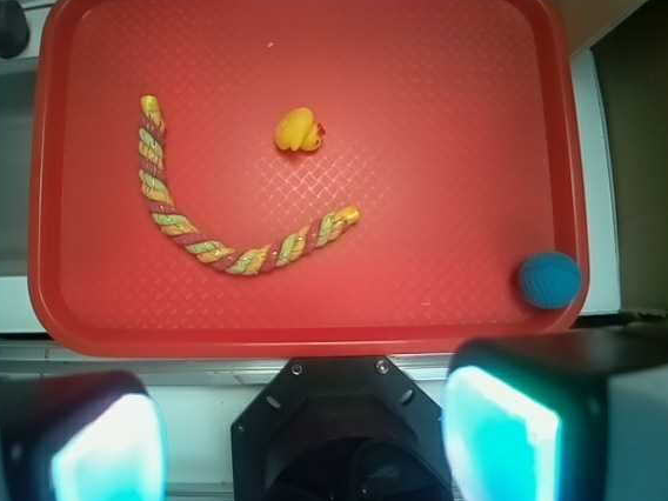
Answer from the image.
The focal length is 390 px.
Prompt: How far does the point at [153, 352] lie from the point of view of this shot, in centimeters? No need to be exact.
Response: Looks like 27 cm.

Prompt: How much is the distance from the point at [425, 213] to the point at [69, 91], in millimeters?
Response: My estimate is 300 mm.

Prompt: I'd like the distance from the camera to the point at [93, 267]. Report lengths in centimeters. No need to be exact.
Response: Depth: 28 cm.

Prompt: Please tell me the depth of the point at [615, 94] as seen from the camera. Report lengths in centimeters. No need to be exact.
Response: Roughly 31 cm.

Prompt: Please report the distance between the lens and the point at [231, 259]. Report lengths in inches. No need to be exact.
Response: Depth: 11 in.

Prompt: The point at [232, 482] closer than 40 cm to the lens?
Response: yep

